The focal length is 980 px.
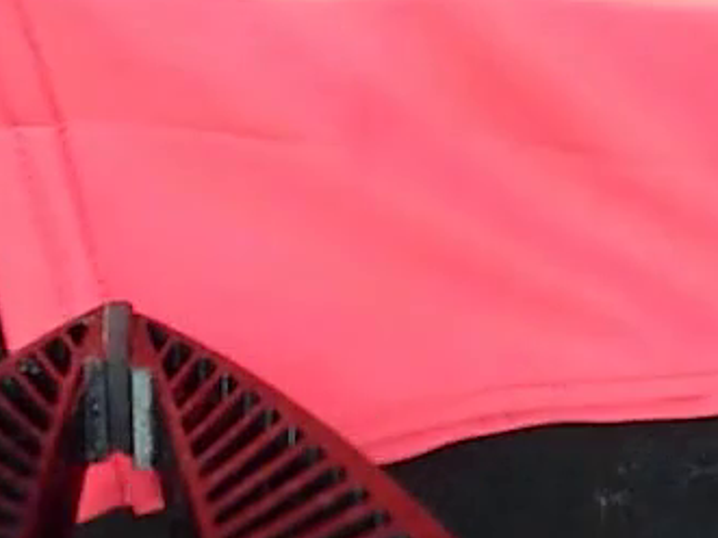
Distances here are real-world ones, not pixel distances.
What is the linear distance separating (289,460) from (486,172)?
8.1 centimetres

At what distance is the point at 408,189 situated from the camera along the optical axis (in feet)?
0.554

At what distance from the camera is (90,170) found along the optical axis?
15.3 cm

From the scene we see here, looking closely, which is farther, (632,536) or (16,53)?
(632,536)

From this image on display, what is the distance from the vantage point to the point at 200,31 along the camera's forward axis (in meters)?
0.145

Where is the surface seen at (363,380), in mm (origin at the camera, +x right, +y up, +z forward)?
(1, -20, 182)

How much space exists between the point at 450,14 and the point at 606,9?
0.082 ft

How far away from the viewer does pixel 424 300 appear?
18.0cm

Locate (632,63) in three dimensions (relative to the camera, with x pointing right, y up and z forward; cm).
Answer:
(4.3, 3.3, 16.5)

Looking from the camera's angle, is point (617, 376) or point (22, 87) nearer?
point (22, 87)

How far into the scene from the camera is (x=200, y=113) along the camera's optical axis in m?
0.153

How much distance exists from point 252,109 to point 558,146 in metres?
0.052

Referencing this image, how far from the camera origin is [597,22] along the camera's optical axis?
0.160m

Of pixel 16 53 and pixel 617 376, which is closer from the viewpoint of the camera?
pixel 16 53

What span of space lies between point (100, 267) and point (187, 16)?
0.044m

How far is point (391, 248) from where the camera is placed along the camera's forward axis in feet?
0.570

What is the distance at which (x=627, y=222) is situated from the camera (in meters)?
0.180

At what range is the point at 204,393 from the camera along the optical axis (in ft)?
0.373

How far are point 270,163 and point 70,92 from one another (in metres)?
0.035

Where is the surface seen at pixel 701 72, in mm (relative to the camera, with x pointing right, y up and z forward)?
(55, 32, 169)
